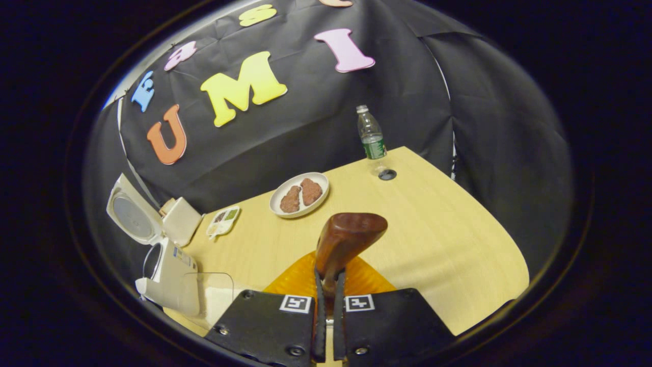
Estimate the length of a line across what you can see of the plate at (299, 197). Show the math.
Actual size ≈ 20.5 cm
Edge pixels: (270, 210), (328, 181)
Size in pixels = √((328 - 270)² + (210 - 181)²) = 65 px
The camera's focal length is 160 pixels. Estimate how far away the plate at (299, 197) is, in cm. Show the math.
Depth = focal length × actual size / size in pixels = 160 × 20.5 / 65 = 50.5 cm
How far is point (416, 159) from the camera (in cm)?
45.5
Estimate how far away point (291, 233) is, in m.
0.391
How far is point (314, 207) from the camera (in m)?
0.429
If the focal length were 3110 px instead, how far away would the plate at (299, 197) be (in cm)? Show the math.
Depth = focal length × actual size / size in pixels = 3110 × 20.5 / 65 = 980.8 cm
